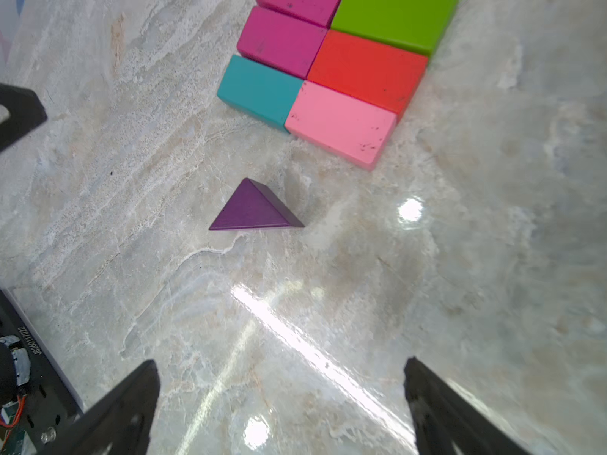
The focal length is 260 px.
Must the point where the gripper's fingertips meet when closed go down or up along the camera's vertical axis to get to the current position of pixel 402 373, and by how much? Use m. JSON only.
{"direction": "down", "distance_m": 0.028}

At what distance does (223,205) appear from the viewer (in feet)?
0.630

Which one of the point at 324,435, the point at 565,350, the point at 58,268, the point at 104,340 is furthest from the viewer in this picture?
the point at 58,268

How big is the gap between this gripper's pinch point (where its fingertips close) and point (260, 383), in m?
0.102

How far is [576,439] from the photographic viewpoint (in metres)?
0.129

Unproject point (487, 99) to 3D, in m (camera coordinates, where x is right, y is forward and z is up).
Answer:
(0.097, 0.143, 0.063)

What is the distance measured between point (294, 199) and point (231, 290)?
0.260 ft

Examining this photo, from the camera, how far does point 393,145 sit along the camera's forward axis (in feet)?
0.512

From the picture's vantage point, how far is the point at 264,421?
0.579ft

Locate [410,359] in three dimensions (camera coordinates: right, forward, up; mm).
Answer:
(38, 95, -45)

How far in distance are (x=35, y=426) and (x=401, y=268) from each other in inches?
15.04

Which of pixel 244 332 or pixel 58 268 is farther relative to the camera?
pixel 58 268

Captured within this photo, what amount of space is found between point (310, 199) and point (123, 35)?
242 millimetres

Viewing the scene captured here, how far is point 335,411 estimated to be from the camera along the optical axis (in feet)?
0.532

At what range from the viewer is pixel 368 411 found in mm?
156

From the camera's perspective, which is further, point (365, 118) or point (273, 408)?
point (273, 408)

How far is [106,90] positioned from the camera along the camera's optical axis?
237 mm

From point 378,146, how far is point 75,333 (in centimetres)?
32.2

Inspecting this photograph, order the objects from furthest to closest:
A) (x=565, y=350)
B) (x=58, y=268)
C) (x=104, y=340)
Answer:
(x=58, y=268)
(x=104, y=340)
(x=565, y=350)

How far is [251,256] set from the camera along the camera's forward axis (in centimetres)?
18.3

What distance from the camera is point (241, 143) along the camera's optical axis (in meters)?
0.188

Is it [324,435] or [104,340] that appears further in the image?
[104,340]

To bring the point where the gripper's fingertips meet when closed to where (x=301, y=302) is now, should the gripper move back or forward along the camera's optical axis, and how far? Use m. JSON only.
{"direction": "forward", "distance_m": 0.076}

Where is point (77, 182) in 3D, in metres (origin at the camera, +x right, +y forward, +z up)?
(-0.235, 0.247, 0.043)

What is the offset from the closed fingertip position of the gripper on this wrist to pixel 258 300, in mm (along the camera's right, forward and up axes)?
(-27, 86, 2)

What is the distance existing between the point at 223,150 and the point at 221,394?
173 mm

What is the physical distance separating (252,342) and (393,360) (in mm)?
94
